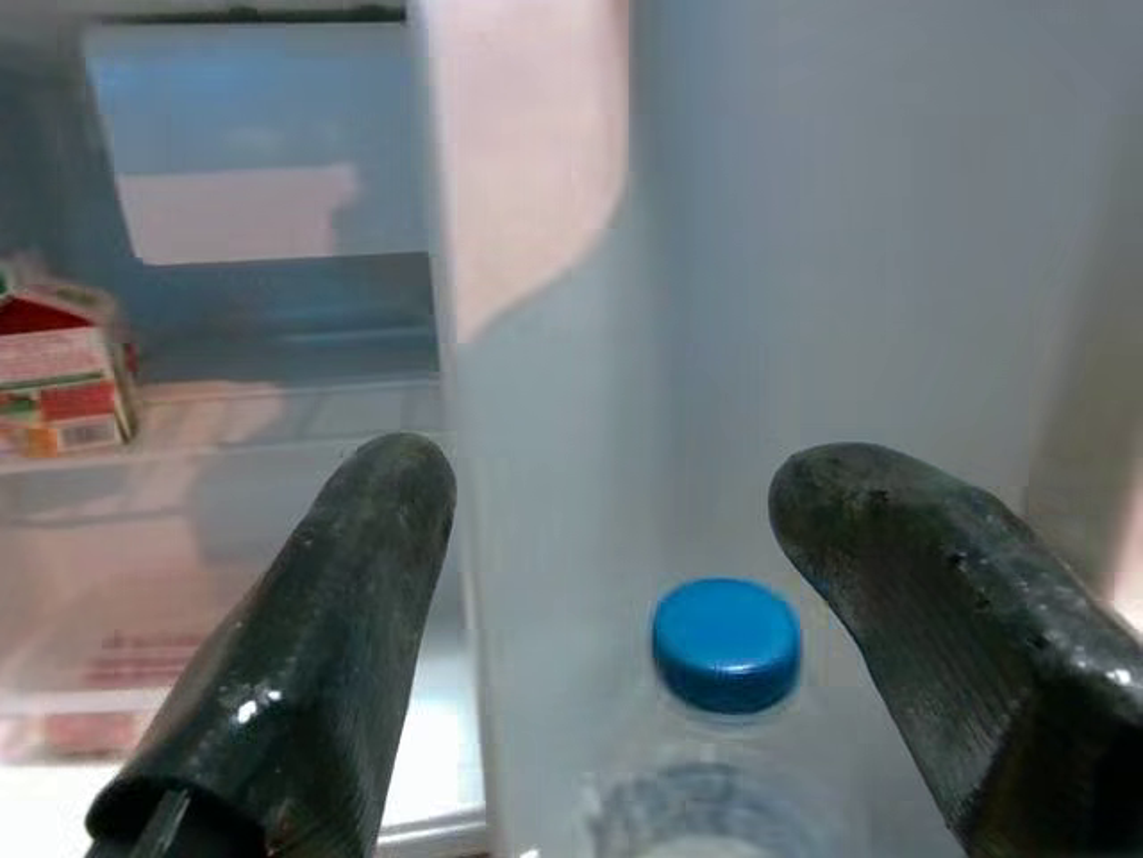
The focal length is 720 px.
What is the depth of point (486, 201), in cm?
14.8
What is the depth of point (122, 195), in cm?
35.1
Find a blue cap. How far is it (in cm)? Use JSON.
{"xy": [724, 644], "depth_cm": 12.6}
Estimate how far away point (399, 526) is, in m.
0.077
